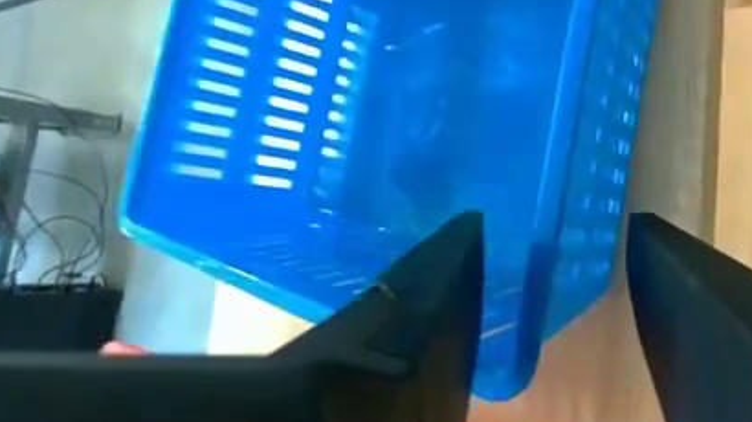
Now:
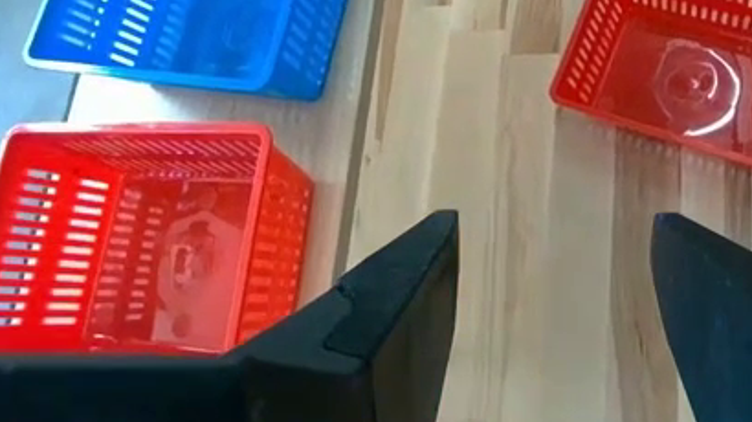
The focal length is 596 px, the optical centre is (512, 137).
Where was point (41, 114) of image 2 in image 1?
hidden
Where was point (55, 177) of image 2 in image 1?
hidden
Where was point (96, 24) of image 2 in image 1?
[226, 136]
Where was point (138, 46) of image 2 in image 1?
[295, 155]
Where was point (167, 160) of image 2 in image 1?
hidden
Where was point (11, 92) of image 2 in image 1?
hidden
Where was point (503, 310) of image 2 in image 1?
out of view
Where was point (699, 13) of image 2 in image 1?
out of view
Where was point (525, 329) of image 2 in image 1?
out of view
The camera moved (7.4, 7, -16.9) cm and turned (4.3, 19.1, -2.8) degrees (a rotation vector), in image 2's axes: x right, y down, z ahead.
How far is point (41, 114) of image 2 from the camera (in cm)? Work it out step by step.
In image 1: hidden, so can't triangulate
Depth ≈ 173.3 cm
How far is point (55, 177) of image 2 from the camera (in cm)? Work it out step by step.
In image 1: hidden, so can't triangulate
Depth ≈ 30.2 cm
